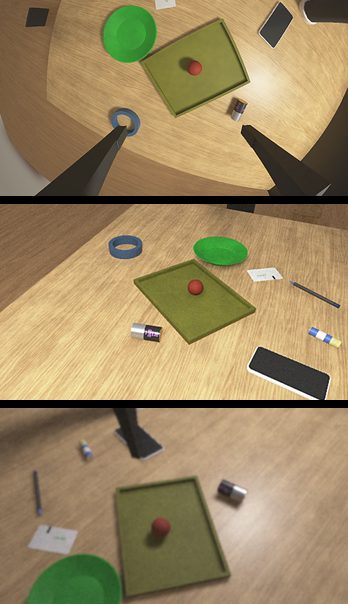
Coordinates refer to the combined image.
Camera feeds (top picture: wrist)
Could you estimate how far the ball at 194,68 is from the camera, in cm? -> I'd say 33.5 centimeters.
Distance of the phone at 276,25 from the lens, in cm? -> Estimated at 29.3 centimeters.
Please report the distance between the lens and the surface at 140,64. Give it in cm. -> That's 38.6 centimeters.
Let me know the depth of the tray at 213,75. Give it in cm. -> Looks like 37.6 centimeters.
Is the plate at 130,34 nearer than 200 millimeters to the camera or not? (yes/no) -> No
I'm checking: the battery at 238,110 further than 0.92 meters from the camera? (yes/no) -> No
